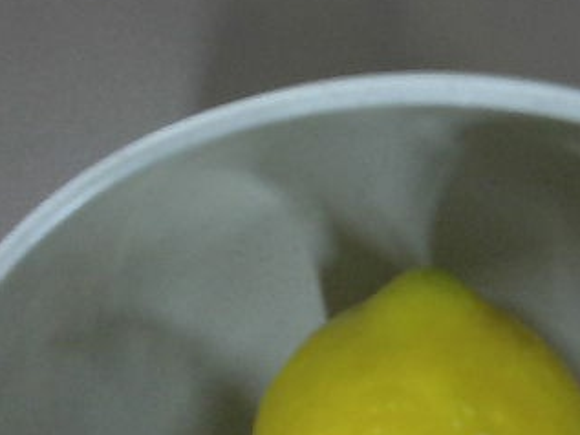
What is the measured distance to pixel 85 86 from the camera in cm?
17.8

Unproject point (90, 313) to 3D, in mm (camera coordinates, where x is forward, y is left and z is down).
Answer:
(150, 34, 17)

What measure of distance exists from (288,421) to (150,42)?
8.1cm

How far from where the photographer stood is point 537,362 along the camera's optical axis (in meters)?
0.137

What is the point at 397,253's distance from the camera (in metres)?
0.176

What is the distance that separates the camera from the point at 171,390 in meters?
0.175

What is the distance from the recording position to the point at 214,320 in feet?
0.589

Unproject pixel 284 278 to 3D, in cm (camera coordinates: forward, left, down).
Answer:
(18.2, 0.1, 1.3)

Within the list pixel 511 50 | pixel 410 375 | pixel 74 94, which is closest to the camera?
pixel 410 375

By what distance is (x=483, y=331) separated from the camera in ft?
0.450

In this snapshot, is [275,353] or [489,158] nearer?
[489,158]

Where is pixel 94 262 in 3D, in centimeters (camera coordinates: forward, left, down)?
(13.9, 3.1, 0.7)

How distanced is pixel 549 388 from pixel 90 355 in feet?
0.262

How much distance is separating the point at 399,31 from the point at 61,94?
0.071 m

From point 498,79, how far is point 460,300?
0.045 meters

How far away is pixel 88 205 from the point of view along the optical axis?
10.8 centimetres

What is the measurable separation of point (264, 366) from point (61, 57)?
7.7cm

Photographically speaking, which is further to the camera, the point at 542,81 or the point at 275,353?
the point at 275,353

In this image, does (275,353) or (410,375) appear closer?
(410,375)

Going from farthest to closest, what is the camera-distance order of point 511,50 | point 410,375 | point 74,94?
1. point 74,94
2. point 511,50
3. point 410,375

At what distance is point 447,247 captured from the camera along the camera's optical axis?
17.3 centimetres

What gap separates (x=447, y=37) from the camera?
16.0 cm

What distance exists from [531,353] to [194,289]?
0.226ft
